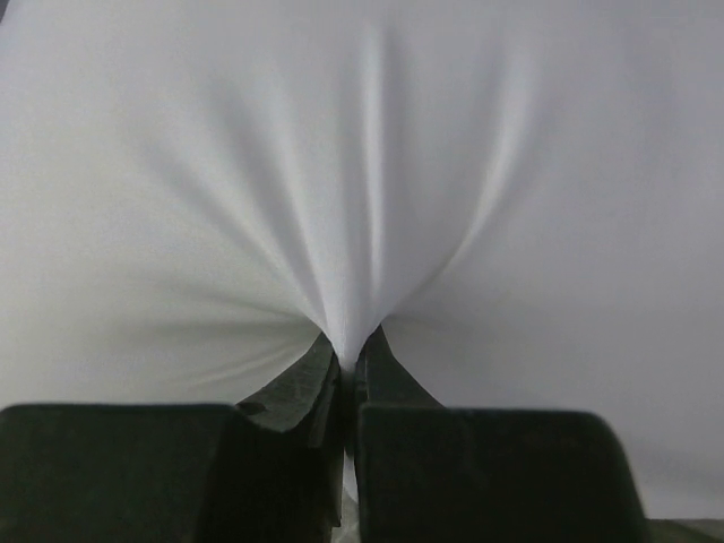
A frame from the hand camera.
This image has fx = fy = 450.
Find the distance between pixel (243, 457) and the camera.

3.8 centimetres

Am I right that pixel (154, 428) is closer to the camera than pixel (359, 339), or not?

Yep

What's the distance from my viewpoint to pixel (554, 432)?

3.3 centimetres

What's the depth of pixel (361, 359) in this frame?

10.2 centimetres

